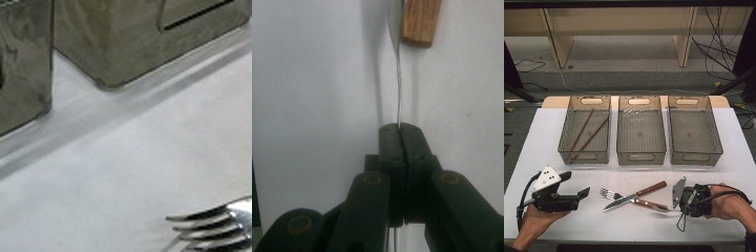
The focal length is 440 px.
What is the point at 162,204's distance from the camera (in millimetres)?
211

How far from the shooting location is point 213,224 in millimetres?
205

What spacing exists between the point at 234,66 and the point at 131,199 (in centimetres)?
13.7

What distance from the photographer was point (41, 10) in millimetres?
196

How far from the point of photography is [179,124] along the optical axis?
0.830ft

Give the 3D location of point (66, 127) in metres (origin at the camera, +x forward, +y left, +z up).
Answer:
(0.241, 0.033, -0.001)

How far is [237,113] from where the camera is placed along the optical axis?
26.7cm

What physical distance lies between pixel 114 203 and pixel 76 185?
0.021 m

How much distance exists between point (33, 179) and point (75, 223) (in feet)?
0.108

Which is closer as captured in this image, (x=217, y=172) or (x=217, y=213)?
(x=217, y=213)

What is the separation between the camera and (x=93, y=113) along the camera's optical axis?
25.2 centimetres

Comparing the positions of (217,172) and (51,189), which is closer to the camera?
(51,189)

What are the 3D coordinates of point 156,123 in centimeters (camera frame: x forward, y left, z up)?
(25.3, -1.7, 0.1)

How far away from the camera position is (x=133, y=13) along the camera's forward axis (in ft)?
0.769

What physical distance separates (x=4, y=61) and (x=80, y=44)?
0.073 m

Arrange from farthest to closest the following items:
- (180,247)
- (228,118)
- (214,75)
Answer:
(214,75) → (228,118) → (180,247)

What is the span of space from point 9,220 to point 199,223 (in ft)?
0.289

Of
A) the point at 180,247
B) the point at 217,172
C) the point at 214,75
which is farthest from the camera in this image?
the point at 214,75

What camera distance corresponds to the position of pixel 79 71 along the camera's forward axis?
0.279 m

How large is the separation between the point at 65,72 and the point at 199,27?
0.306ft

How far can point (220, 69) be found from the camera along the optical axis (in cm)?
29.8

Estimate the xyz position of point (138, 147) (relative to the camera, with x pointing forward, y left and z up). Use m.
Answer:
(0.237, -0.007, -0.012)

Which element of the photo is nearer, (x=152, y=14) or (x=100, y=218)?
(x=100, y=218)
